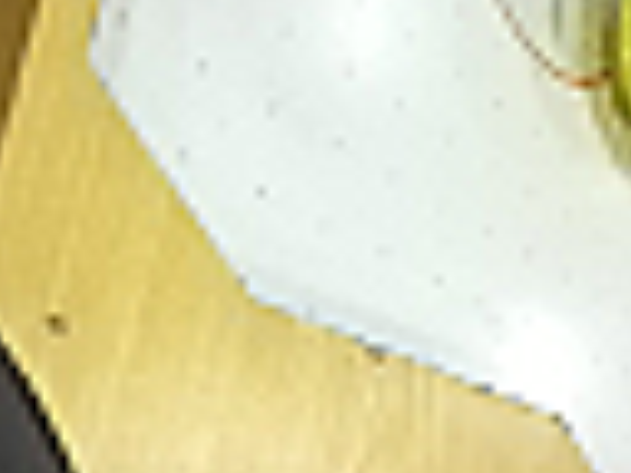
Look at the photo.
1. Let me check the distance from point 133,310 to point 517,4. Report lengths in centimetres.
roughly 22.2cm
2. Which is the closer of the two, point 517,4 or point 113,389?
point 113,389
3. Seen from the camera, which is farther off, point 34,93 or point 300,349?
point 300,349
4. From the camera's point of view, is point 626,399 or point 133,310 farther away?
point 626,399
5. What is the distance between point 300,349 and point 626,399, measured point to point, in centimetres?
roughly 18.6cm
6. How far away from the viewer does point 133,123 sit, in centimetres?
roughly 22.5cm
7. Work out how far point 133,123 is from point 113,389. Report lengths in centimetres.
roughly 6.6cm
